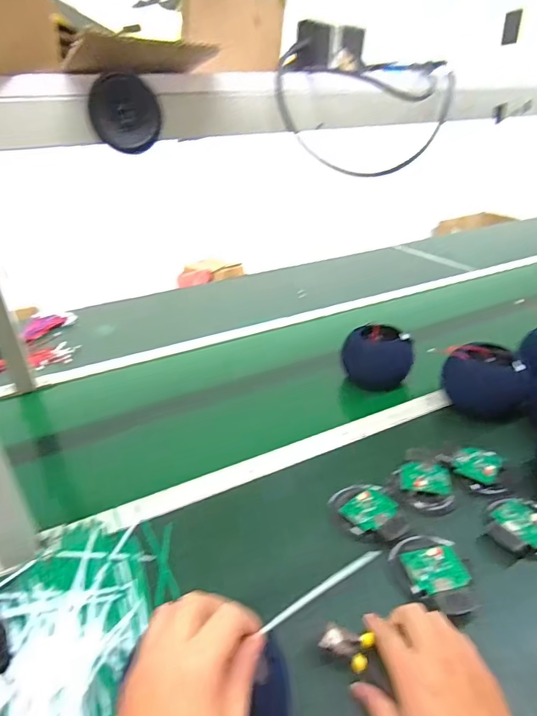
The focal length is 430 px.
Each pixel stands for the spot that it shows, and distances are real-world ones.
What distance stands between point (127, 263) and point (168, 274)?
26.3cm

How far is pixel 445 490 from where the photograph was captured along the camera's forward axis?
0.577 metres

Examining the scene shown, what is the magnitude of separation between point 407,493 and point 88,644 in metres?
0.410

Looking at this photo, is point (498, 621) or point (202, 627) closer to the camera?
point (202, 627)

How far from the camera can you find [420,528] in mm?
537

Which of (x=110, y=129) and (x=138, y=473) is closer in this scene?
(x=110, y=129)

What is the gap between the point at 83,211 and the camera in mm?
2347

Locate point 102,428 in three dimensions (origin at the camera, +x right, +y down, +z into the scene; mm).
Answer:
(-384, 163, 1006)

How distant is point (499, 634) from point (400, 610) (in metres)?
0.119

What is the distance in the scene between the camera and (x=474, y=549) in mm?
503

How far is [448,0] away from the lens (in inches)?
43.73

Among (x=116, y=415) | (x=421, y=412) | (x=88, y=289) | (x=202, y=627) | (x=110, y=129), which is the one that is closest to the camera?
(x=202, y=627)

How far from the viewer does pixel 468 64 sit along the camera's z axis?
45.13 inches

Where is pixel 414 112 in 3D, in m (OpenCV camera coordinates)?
(0.188, -0.316, 0.560)

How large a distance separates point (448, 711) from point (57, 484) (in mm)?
886

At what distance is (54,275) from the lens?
2.353 meters

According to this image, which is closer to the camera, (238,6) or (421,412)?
(238,6)

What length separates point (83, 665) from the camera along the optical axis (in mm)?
413

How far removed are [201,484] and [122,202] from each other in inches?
88.91

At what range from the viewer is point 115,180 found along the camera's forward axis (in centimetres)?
240.4

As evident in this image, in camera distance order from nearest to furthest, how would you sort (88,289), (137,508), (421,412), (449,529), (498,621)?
(498,621)
(449,529)
(137,508)
(421,412)
(88,289)

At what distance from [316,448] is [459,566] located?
0.263m

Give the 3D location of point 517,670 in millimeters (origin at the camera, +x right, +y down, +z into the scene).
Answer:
(235, 295, 410)
